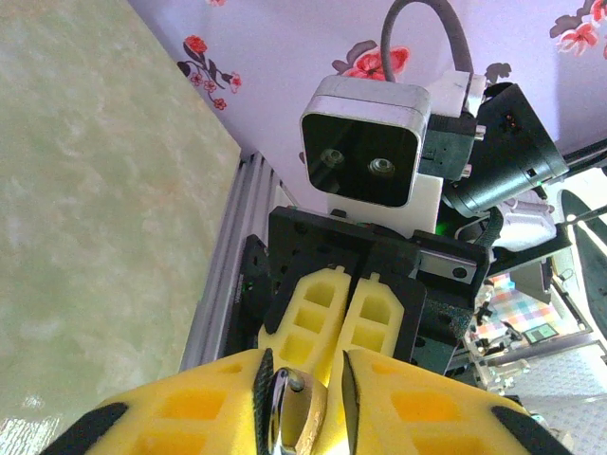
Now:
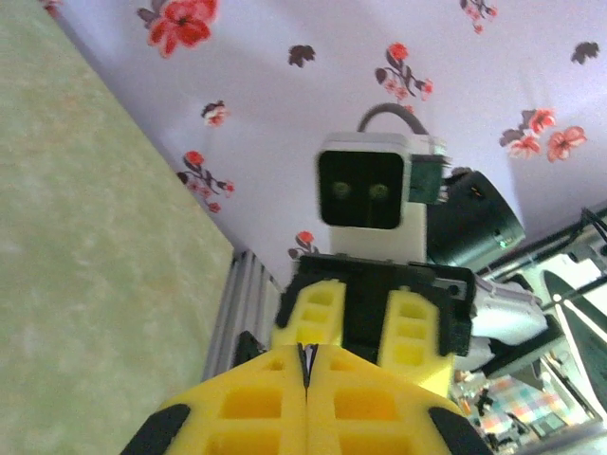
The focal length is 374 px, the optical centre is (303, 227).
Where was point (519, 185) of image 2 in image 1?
[562, 86]
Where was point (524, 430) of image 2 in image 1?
[517, 337]
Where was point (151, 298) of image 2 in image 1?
[150, 195]
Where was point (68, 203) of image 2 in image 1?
[48, 84]
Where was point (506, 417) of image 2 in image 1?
[502, 325]
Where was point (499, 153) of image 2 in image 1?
[546, 45]
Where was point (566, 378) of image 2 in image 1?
[566, 293]
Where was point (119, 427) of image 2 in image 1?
[121, 321]
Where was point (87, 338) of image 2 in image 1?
[81, 233]
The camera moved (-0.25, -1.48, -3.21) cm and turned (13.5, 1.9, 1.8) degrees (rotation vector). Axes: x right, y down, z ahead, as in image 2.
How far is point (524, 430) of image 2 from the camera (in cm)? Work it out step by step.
Same point in image 1: (517, 337)
Lens distortion: small
Corrected for the turn = (517, 337) rotated by (-13.5, -1.9, -1.8) degrees = (527, 431)
Disparity in x = 527 - 524 = 3 px, too small to triangulate
Estimated depth: about 320.8 cm
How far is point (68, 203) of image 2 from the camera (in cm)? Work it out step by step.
Same point in image 1: (48, 84)
Lens distortion: small
Corrected for the turn = (48, 84) rotated by (-13.5, -1.9, -1.8) degrees = (42, 184)
Disparity in x = 42 - 68 = -26 px
Pixels from centre = 42 - 303 = -261 px
Depth = (focal length * move right - pixels from centre * move ahead) / disparity = (374 * (-0.25) - (-261) * (-3.21)) / (-26) = (-93.5 - 837.81) / (-26) = -931.31 / (-26) = 35.8 cm
